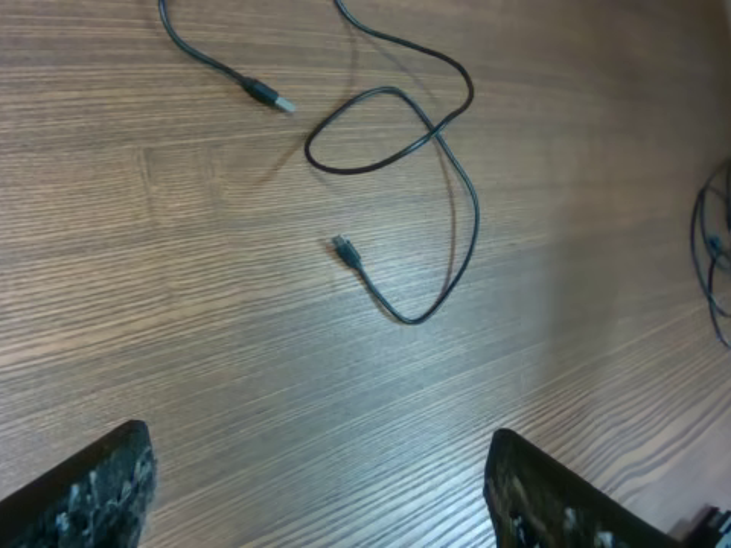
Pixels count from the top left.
- the spot at (x=328, y=469) distance from viewpoint (mm): 300
- the spot at (x=431, y=472) distance to camera (mm): 350
- depth of the spot at (x=8, y=69) (mm): 221
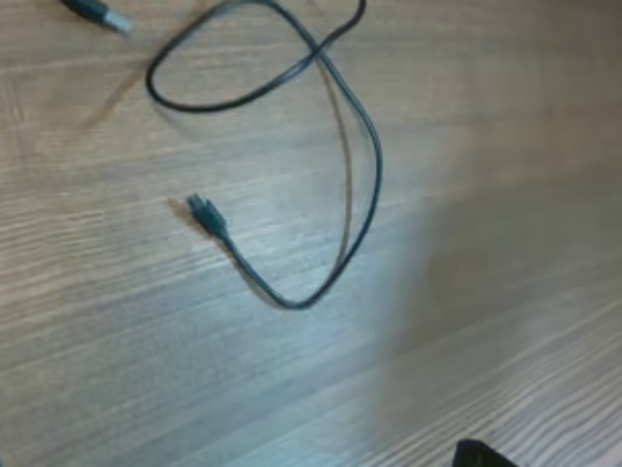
- the spot at (x=80, y=80) distance from viewpoint (mm): 290
- the spot at (x=514, y=132) distance to camera (mm): 527
- depth of the spot at (x=459, y=3) (mm): 503
